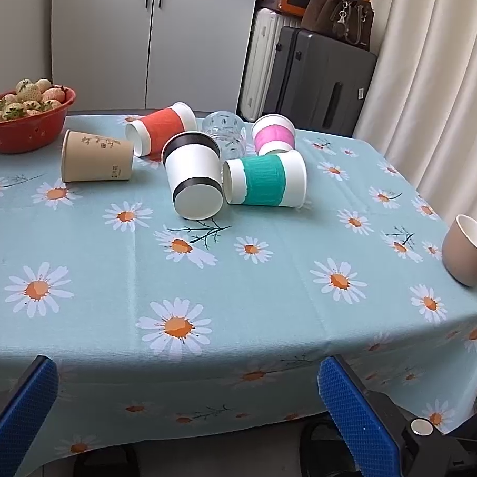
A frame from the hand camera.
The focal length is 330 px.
From the camera's view, which side of the teal-sleeved cup near (266, 177) faces away from the red-sleeved cup near (161, 128), right or left, so a sideways reach there won't hit the red-sleeved cup near (161, 128)?
Answer: right
Viewed from the camera, which direction does the teal-sleeved cup near (266, 177) move if it trades places with the black-banded white cup near (193, 175): left or right?
Answer: left
If the frame stays fixed, which way must the picture move to put the red-sleeved cup near (161, 128) in the centre, right or left?
Answer: right
To centre the brown paper cup near (95, 156) in the photo, should the camera be panned right or left?
Answer: left
